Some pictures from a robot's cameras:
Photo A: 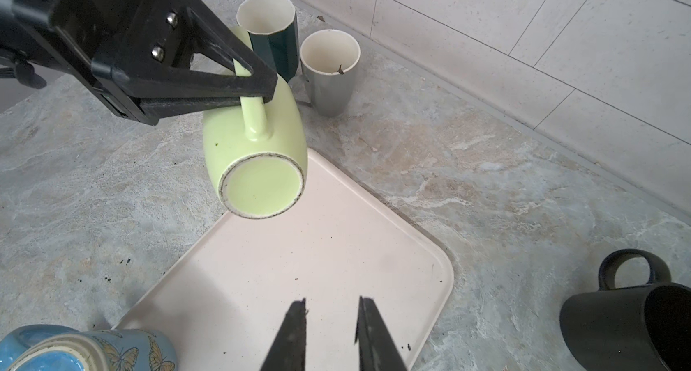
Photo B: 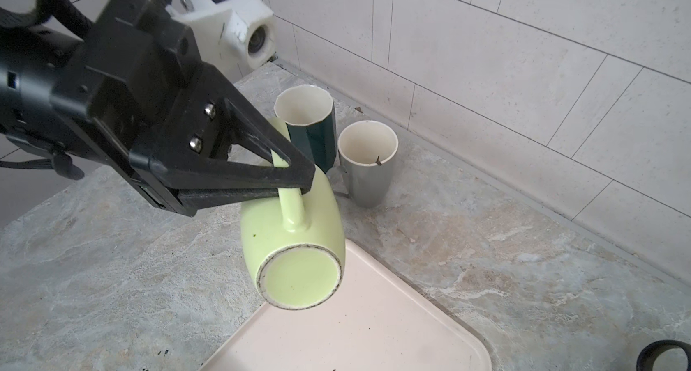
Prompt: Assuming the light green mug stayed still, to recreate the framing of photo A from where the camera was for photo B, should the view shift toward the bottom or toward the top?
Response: toward the bottom

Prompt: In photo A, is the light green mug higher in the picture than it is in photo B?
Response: yes

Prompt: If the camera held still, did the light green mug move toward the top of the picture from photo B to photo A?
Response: yes

